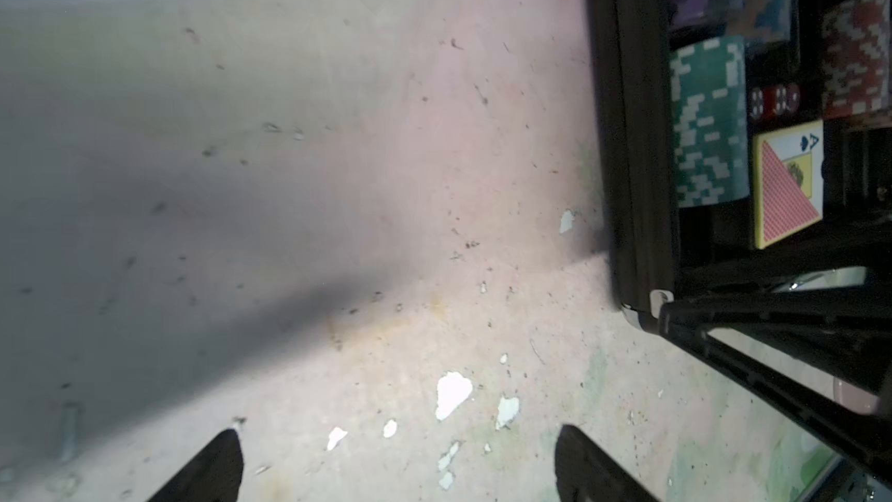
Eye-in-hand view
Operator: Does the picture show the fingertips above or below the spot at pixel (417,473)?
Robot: Above.
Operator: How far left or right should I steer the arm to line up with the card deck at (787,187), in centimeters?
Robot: 23.2 centimeters to the right.
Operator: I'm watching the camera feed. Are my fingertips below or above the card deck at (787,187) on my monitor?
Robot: Below.
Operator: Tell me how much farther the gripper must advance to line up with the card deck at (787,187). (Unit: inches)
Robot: About 5.2 inches.
